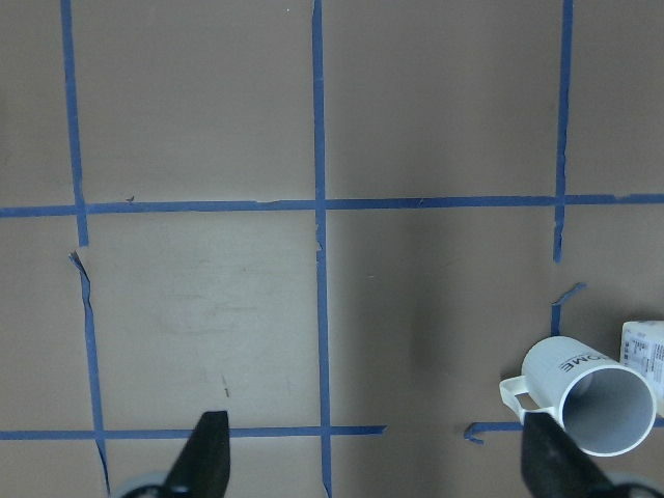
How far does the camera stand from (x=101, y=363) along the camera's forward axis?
49.9cm

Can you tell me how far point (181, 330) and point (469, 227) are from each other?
31.1cm

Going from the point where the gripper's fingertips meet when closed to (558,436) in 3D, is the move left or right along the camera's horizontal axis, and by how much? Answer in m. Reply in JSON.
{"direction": "right", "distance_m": 0.047}

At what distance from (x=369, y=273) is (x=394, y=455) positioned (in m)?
0.20

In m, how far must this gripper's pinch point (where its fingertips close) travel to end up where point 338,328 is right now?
0.34

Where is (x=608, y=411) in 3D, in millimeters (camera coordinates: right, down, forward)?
(256, 150, 448)

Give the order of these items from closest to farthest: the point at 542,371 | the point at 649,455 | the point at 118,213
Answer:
the point at 542,371 < the point at 118,213 < the point at 649,455

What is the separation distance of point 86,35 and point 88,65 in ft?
0.09

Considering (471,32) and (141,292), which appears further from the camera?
(141,292)

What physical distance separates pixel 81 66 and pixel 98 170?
0.326 feet

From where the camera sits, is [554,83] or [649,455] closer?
[554,83]

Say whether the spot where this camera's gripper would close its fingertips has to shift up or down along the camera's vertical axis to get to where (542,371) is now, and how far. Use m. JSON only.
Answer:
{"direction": "down", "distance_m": 0.056}

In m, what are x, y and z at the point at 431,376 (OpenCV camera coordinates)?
(0.100, 0.130, 0.500)

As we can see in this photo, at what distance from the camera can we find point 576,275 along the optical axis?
0.49m

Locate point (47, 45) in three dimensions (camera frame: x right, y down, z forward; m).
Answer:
(-0.276, -0.198, 0.460)

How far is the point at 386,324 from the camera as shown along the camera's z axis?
1.620 ft

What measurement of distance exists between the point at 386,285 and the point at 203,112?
24.8 centimetres

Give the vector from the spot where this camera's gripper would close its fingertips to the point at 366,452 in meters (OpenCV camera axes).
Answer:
(0.021, 0.157, 0.350)

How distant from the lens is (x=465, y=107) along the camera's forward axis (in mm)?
467

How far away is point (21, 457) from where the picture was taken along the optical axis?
51.1 centimetres

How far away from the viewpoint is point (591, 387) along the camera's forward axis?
478 mm

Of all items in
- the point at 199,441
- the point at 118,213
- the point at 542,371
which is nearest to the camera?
the point at 199,441

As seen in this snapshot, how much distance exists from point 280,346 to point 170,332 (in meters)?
0.11

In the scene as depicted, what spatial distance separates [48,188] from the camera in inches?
18.77

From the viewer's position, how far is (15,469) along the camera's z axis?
1.682 feet

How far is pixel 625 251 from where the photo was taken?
1.591 ft
